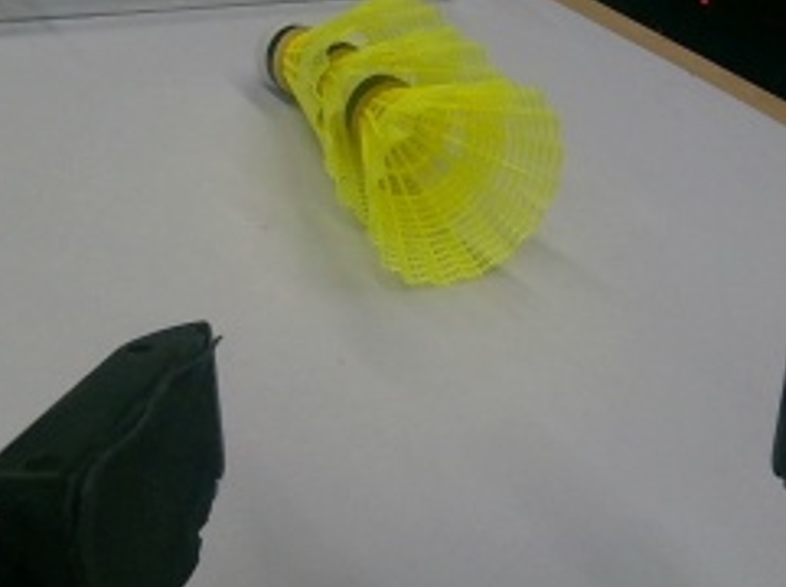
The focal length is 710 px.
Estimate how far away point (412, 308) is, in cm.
21.1
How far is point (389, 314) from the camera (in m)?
0.207
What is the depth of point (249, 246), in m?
0.216
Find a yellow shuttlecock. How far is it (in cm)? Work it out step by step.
Pixel: (458, 141)
Endpoints: (456, 86), (456, 278)
Apparent size = 278 - 86 = 192 px
Physical size ≈ 5.8 cm
Depth = focal length * physical size / apparent size = 710 * 5.8 / 192 = 21.4 cm
